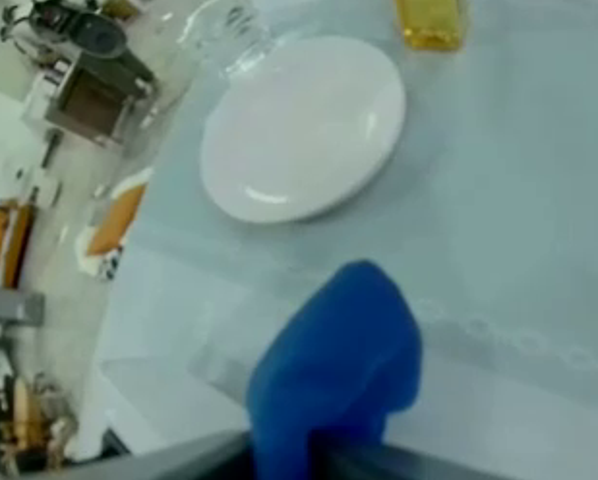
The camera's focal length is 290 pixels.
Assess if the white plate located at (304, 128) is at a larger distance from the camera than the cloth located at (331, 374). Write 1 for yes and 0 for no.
1
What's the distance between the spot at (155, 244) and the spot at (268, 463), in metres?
The distance is about 0.23 metres.
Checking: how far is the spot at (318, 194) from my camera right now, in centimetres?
It's about 17 centimetres away.
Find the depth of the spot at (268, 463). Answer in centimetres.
7 centimetres, roughly.
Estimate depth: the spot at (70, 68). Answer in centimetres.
I'd say 215 centimetres.
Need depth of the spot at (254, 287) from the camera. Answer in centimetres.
It's roughly 19 centimetres from the lens.
